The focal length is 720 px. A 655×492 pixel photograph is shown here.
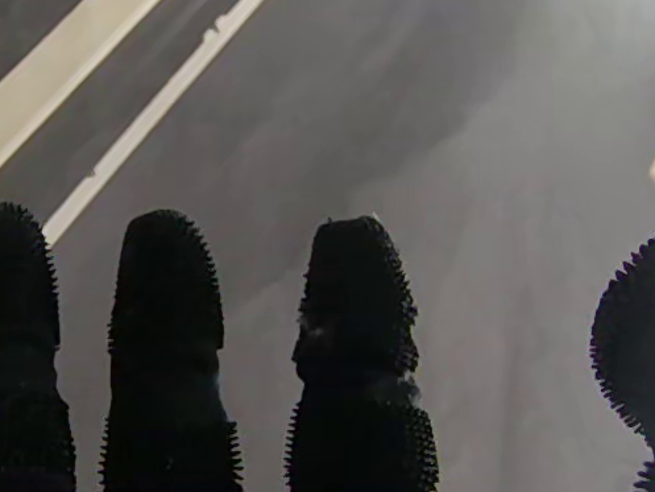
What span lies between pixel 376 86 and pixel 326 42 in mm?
60

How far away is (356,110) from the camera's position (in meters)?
0.642

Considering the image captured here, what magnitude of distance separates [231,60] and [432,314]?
0.887ft

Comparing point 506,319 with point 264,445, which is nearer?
point 264,445

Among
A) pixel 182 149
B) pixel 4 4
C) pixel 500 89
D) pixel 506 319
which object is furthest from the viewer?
pixel 500 89

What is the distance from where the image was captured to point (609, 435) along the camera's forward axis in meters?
0.728

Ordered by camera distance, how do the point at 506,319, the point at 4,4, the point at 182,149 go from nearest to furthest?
the point at 4,4
the point at 182,149
the point at 506,319

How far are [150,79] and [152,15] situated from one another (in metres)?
0.054

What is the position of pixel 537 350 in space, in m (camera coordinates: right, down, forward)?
(0.180, 0.094, 0.704)

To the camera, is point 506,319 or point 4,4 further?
point 506,319

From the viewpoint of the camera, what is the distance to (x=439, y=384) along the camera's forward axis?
632 millimetres

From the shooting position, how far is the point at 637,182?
0.839 metres

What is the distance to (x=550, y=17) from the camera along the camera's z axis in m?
0.817

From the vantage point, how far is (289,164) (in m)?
0.589

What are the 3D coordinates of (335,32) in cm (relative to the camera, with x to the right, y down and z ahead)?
(0.3, -18.6, 64.8)

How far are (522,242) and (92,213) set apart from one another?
413mm

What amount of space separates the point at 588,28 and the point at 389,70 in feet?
0.950

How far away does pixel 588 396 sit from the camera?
72.5cm

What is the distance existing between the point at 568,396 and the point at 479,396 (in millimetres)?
105

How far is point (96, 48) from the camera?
508 mm

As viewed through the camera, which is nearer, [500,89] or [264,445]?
[264,445]

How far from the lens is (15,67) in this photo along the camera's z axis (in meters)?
0.466

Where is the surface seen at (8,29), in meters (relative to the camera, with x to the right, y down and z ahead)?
(-0.220, -0.151, 0.468)
